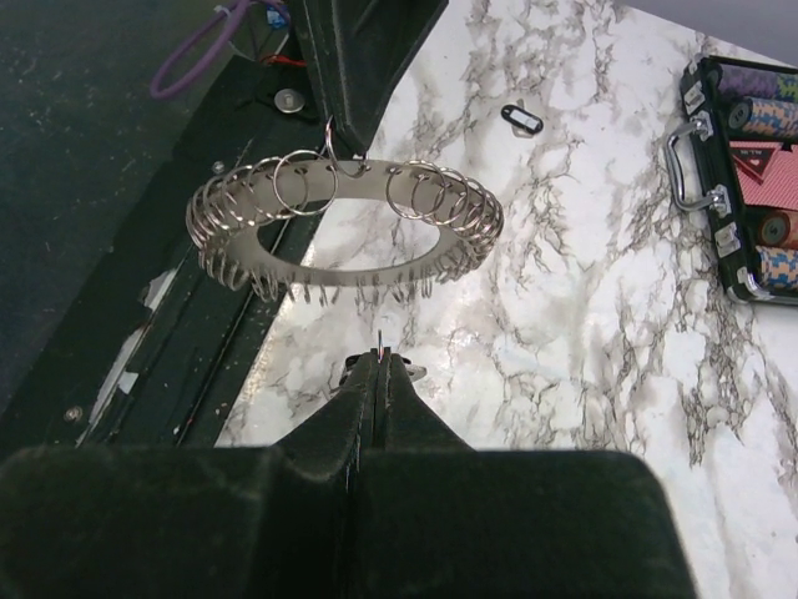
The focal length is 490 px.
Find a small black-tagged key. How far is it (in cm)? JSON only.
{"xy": [521, 119], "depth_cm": 52.6}
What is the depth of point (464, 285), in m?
0.45
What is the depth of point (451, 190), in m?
0.18
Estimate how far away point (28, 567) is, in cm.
3.0
